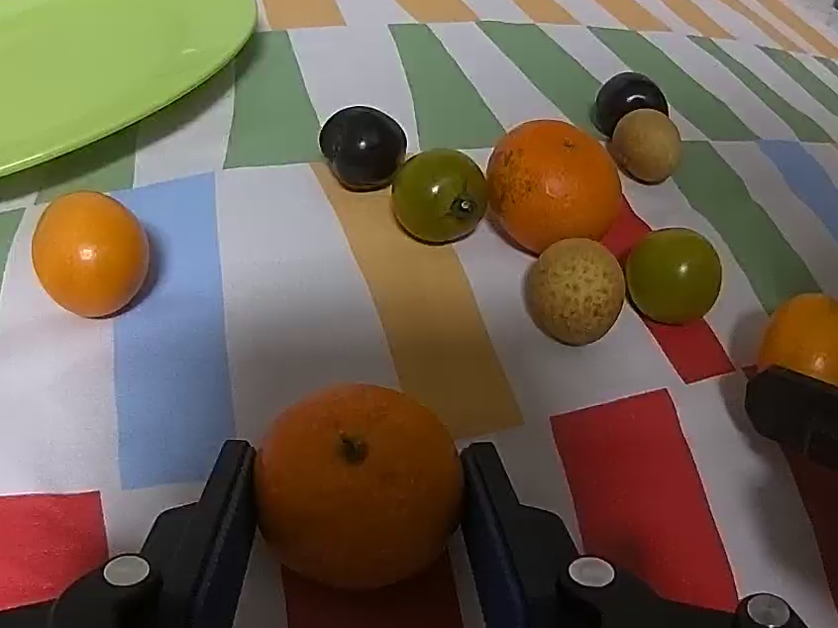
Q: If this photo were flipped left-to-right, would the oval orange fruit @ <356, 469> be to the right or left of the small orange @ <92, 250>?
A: left
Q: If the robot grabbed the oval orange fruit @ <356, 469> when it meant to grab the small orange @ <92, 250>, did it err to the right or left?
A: right
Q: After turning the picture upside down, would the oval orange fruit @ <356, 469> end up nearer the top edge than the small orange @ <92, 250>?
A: yes
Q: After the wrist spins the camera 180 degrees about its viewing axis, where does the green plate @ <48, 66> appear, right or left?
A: right
